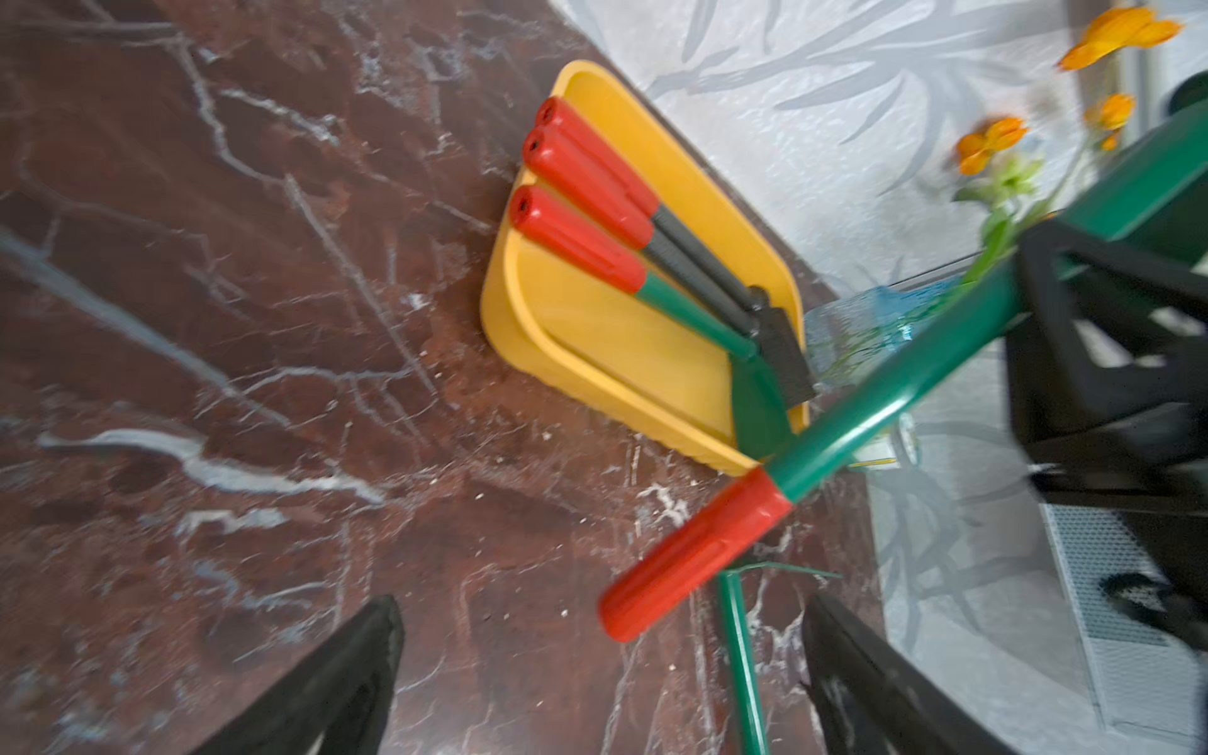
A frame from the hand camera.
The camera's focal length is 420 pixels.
Which direction in the image, down or up, should the red grip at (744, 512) be moved toward the red handle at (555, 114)?
A) up B) down
Answer: A)
Moving the red grip toward the red handle: is that a move to the left or to the right in this view?
A) left B) right
Answer: A)
